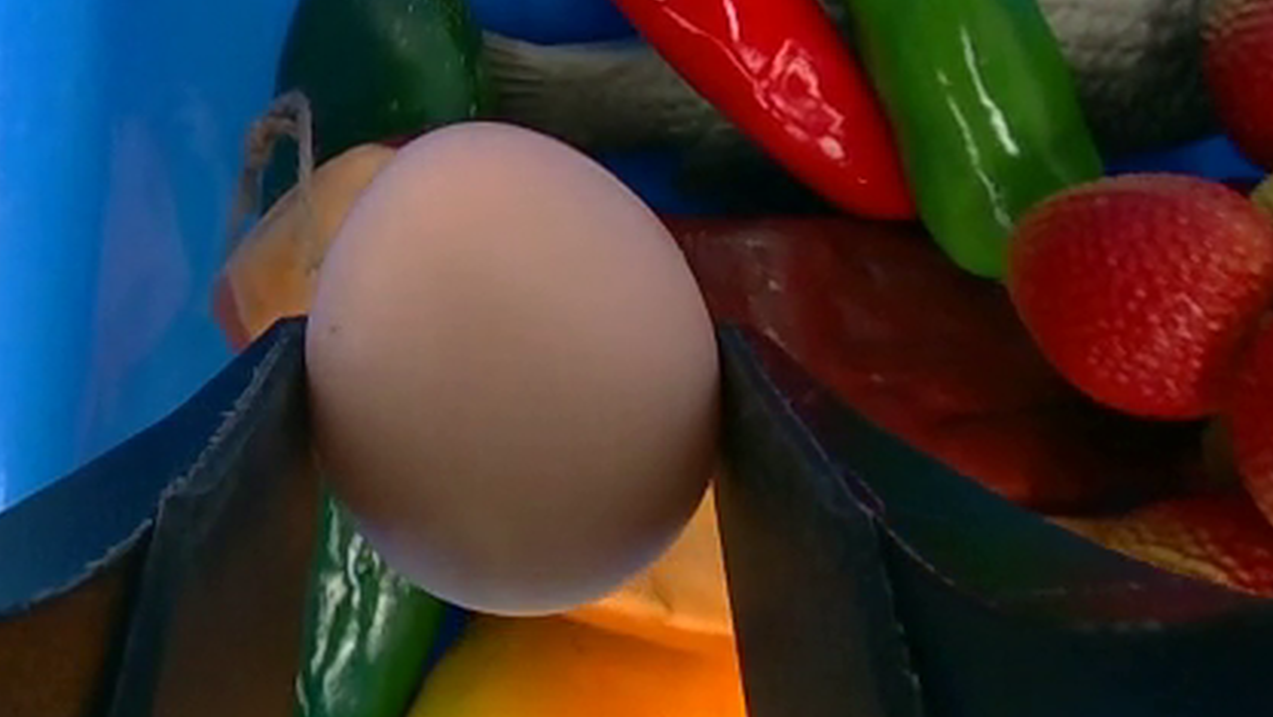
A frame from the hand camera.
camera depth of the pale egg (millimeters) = 123
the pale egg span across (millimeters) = 45
